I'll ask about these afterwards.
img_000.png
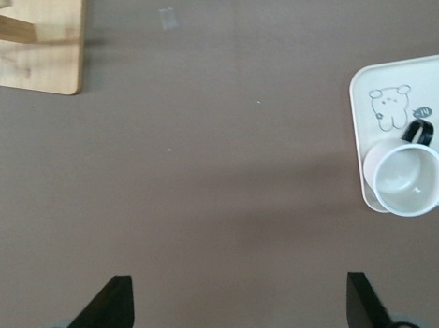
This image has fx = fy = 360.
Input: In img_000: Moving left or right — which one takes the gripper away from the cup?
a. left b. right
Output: a
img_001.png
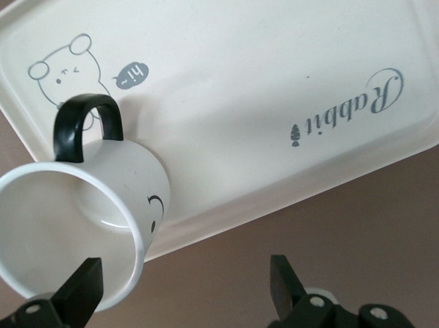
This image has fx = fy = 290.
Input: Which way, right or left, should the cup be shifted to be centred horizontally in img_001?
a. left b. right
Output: b
